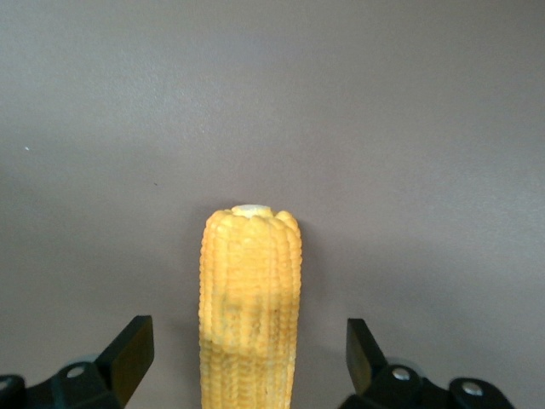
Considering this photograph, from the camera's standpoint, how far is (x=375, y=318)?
7.65 inches

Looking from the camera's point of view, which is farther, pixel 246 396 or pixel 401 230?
pixel 401 230

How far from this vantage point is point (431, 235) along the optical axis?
0.622 feet

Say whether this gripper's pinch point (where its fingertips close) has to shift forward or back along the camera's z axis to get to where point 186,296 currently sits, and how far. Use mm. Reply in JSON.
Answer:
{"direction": "forward", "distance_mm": 34}

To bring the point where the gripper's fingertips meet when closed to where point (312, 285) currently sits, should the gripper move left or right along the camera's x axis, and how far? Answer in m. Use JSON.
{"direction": "right", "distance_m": 0.033}

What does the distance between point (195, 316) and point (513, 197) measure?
0.198 m

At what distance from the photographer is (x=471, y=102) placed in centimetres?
18.3

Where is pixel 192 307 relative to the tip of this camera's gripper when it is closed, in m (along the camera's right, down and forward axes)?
(-0.038, 0.001, 0.034)

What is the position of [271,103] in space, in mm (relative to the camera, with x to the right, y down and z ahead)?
(-2, -58, 188)

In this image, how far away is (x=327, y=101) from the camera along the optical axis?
186 mm

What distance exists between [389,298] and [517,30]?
165 millimetres

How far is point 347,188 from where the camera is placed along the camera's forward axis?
0.189 m

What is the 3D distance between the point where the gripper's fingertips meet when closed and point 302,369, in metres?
0.059

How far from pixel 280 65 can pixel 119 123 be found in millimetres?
99

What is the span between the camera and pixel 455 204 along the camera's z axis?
0.188 m

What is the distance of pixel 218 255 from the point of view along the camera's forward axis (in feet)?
0.509

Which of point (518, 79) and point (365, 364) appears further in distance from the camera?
point (518, 79)

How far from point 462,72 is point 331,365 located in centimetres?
18.6

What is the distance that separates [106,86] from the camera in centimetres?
19.0

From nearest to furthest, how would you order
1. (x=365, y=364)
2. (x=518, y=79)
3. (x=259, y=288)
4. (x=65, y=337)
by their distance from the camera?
(x=365, y=364)
(x=259, y=288)
(x=518, y=79)
(x=65, y=337)

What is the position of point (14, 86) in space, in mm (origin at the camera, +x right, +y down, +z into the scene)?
(-153, -70, 192)

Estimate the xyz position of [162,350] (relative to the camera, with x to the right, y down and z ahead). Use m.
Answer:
(-0.069, 0.089, 0.201)

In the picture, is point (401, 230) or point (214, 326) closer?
point (214, 326)

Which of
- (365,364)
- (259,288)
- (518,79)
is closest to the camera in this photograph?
(365,364)

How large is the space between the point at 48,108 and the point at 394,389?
224 millimetres

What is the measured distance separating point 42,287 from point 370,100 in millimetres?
226

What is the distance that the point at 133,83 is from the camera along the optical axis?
190mm
